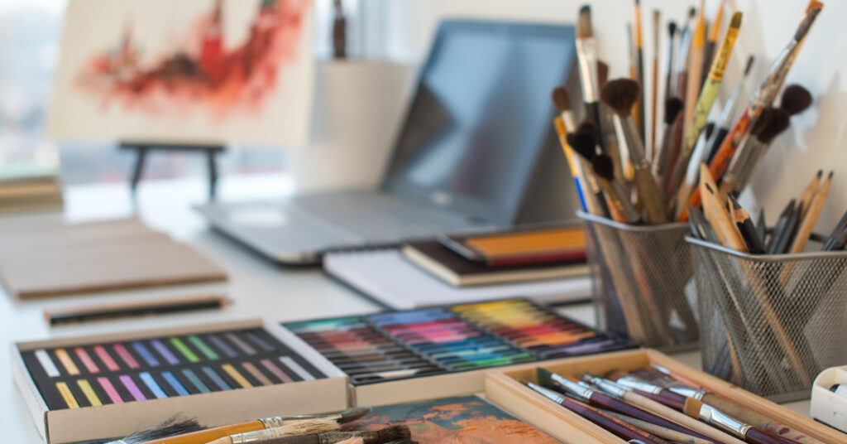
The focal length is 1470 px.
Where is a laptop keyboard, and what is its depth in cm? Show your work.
Position in the image: (380, 214)
Edge pixels: (294, 205), (469, 225)
Apparent size = √((469 − 294)² + (225 − 205)²) = 176 px
Actual size ≈ 17.1 cm
Distance from the camera = focal length × actual size ÷ apparent size = 1470 × 17.1 ÷ 176 = 142.8 cm
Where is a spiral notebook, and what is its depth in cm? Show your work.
Position in the image: (430, 289)
Edge pixels: (323, 269), (588, 297)
Apparent size = √((588 − 323)² + (297 − 269)²) = 266 px
Actual size ≈ 20.6 cm
Distance from the camera = focal length × actual size ÷ apparent size = 1470 × 20.6 ÷ 266 = 113.8 cm
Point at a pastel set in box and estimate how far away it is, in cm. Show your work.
Position in the image: (445, 346)
Edge pixels: (292, 331), (625, 341)
Apparent size = √((625 − 292)² + (341 − 331)²) = 333 px
Actual size ≈ 22.4 cm
Distance from the camera = focal length × actual size ÷ apparent size = 1470 × 22.4 ÷ 333 = 98.9 cm
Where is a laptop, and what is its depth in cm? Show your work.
Position in the image: (434, 150)
Edge pixels: (275, 260), (574, 56)
Apparent size = √((574 − 275)² + (260 − 56)²) = 362 px
Actual size ≈ 35.3 cm
Distance from the camera = focal length × actual size ÷ apparent size = 1470 × 35.3 ÷ 362 = 143.3 cm
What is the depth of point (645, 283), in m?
1.003
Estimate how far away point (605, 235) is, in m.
1.009
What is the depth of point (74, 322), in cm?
110.7
